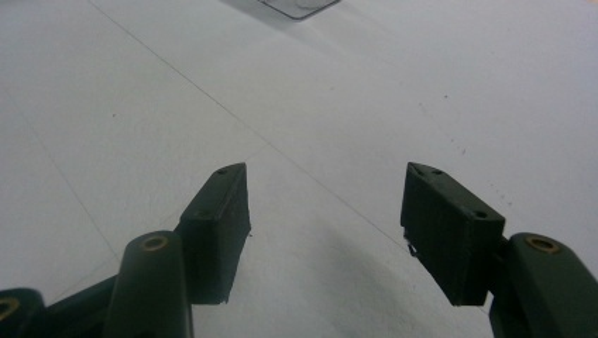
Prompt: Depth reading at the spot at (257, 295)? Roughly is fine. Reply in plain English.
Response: The spot at (257, 295) appears at a camera distance of 0.13 m.

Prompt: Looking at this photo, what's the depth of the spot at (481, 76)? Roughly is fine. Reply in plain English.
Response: From the viewpoint of this photo, the spot at (481, 76) is 0.21 m away.

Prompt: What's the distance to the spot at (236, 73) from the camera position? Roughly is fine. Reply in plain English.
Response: The scene depth at the spot at (236, 73) is 0.21 m.

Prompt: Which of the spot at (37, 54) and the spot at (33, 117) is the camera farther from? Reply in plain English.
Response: Between the spot at (37, 54) and the spot at (33, 117), the object deeper in the scene is the spot at (37, 54).

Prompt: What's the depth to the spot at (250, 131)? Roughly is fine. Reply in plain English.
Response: The spot at (250, 131) appears at a camera distance of 0.18 m.

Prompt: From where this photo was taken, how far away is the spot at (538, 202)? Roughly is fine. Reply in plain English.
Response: From the lens, the spot at (538, 202) is about 0.15 m away.

